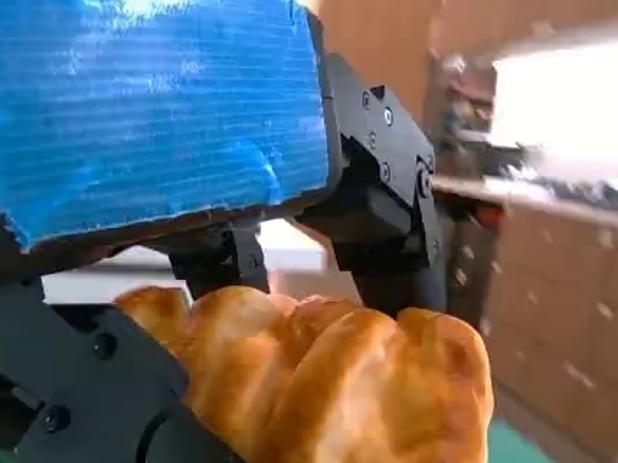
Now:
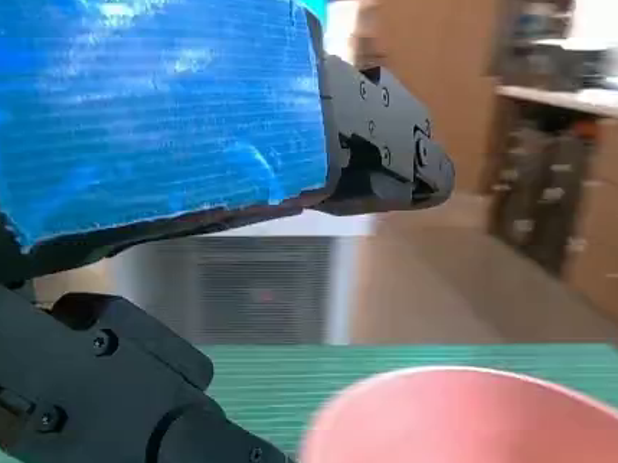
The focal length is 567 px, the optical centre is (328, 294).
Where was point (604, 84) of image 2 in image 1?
[511, 177]
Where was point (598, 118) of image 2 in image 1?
[501, 206]
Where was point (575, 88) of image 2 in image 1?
[483, 179]
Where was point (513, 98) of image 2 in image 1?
hidden
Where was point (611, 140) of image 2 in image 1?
[513, 226]
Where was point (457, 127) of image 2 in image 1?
hidden
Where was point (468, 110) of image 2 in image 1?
hidden
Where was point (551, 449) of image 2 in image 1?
out of view
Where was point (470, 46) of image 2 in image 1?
hidden
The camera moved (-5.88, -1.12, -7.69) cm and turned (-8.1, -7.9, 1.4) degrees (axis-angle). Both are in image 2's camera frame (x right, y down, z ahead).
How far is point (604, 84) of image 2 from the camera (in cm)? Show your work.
In image 1: (511, 177)
Lens distortion: small
Corrected for the turn = (511, 177) rotated by (8.1, 7.9, -1.4) degrees = (608, 75)
Disparity in y = 75 - 84 = -9 px, too small to triangulate
Depth by eye ~ 270.4 cm
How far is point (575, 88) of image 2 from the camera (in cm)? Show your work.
In image 1: (483, 179)
Lens distortion: small
Corrected for the turn = (483, 179) rotated by (8.1, 7.9, -1.4) degrees = (575, 79)
Disparity in y = 79 - 88 = -9 px, too small to triangulate
Depth by eye ~ 280.1 cm
